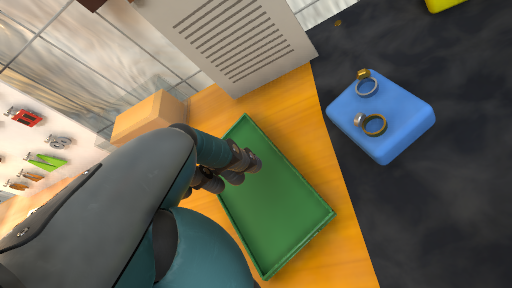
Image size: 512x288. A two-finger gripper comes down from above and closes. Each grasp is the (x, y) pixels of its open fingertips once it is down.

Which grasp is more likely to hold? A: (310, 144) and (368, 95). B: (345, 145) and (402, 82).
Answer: B

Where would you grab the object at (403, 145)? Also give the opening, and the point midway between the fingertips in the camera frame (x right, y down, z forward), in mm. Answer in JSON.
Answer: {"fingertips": [[344, 147], [411, 85]], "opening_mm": 87, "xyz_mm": [120, -27, 302]}

